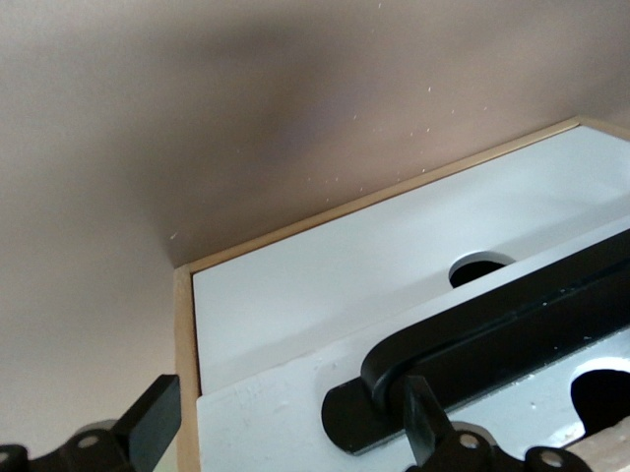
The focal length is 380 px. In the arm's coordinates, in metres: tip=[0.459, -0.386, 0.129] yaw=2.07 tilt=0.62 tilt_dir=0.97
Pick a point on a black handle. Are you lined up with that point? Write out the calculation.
Black handle: pixel (492, 344)
Spot straight below the gripper: (242, 221)
Gap right in the image ≈ 0.088 m
Gap up in the image ≈ 0.008 m (measured in the arm's xy plane; from this camera angle, the point appears below the landing spot)
Image right, in the arm's axes = (cos(yaw), sin(yaw)) = (cos(2.07), sin(2.07)) = (-0.479, 0.878)
Image up, in the arm's axes = (-sin(yaw), cos(yaw)) = (-0.878, -0.479)
Move = gap right · image right + gap up · image up = 0.088 · (-0.479, 0.878) + 0.008 · (-0.878, -0.479) = (-0.049, 0.073) m
Target = tip + move = (0.459, -0.386) + (-0.049, 0.073) = (0.410, -0.313) m
Length of the move = √((-0.049)² + 0.073²) = 0.088 m
Lined up (within 0.02 m)? 0.088 ≥ 0.02, so no
